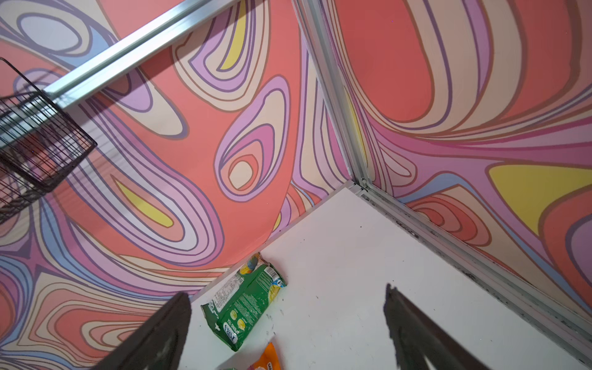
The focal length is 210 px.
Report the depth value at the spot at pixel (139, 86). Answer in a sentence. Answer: Relative to the camera, the spot at pixel (139, 86) sits at a depth of 36.1 centimeters.
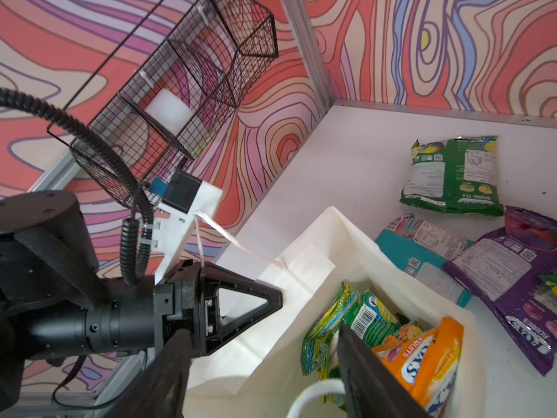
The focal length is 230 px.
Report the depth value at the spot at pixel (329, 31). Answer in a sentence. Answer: Relative to the camera, the spot at pixel (329, 31) sits at a depth of 58.6 centimeters.
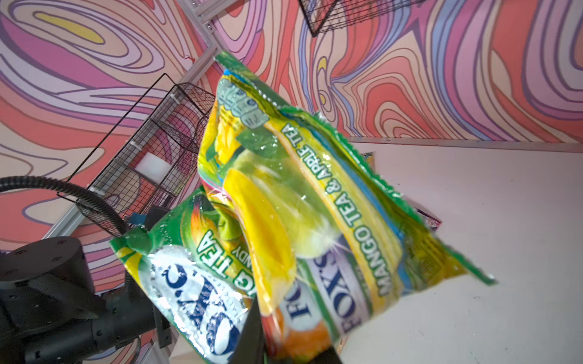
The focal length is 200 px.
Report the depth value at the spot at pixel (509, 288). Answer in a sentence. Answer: Relative to the camera, the spot at pixel (509, 288) sits at a depth of 34.7 centimeters.
